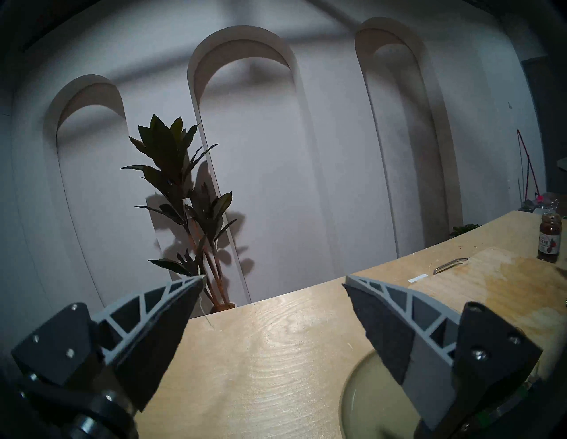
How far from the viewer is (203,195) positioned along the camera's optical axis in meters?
1.44

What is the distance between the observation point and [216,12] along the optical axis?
1.33m

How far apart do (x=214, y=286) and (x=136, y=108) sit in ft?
4.52

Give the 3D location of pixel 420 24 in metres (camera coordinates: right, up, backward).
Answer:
(1.327, 1.816, -1.546)

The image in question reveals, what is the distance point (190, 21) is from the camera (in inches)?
51.85

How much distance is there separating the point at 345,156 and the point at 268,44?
1101 mm

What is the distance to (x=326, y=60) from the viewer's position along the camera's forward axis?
1490mm

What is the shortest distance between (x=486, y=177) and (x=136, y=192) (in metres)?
3.21

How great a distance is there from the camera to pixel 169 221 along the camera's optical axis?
1480 millimetres

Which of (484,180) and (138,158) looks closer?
(138,158)

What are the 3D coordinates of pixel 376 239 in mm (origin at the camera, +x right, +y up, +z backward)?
(798, -173, -1723)

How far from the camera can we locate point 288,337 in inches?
13.69

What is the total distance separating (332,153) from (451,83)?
1437mm

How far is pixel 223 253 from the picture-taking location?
5.137ft

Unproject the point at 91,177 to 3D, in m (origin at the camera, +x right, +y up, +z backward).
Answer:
(-1.515, 0.330, -1.527)

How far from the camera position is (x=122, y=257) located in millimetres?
1641

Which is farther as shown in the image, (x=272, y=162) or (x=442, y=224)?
(x=442, y=224)

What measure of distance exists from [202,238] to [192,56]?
1.30m

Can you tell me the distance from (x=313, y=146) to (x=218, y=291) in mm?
1309

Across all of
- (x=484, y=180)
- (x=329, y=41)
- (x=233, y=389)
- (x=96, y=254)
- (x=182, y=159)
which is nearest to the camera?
(x=233, y=389)

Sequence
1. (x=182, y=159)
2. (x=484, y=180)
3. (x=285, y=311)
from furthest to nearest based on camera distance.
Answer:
(x=484, y=180)
(x=182, y=159)
(x=285, y=311)

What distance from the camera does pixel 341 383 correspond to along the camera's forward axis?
24.0cm

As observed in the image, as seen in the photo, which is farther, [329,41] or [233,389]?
[329,41]
